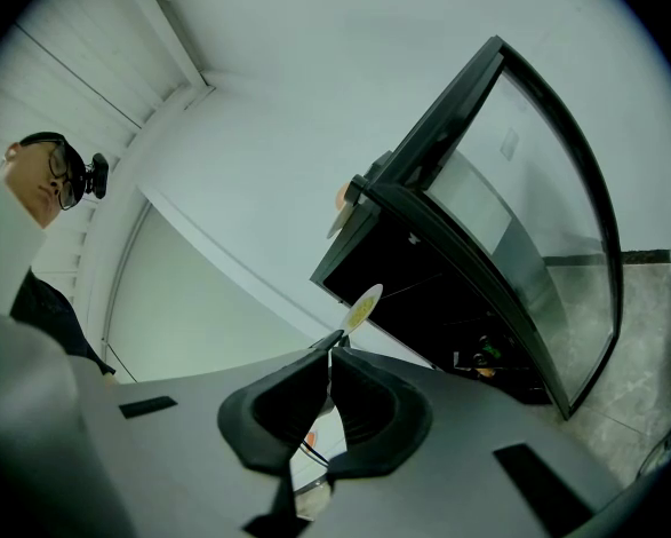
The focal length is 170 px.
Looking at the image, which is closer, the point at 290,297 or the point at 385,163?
the point at 385,163

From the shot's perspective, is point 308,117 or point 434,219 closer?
point 434,219

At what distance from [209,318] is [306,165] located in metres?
1.130

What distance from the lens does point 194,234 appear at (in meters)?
0.864

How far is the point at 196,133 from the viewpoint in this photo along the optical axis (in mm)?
852

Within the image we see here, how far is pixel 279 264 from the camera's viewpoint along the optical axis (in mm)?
878

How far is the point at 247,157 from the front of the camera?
86.2cm

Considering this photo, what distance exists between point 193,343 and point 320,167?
1.432 metres

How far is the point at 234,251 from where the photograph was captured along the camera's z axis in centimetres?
87.3

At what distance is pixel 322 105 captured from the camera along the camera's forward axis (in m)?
0.792

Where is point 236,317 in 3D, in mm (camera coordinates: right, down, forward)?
(-613, 305, 965)

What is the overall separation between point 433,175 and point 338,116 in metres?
1.036

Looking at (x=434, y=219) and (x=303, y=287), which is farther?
(x=303, y=287)

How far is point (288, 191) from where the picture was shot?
2.849 ft

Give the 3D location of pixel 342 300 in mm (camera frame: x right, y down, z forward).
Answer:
(19, 87, 475)

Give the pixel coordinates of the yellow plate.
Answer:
(365, 308)

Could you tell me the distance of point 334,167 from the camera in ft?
2.838

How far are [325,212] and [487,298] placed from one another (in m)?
0.833
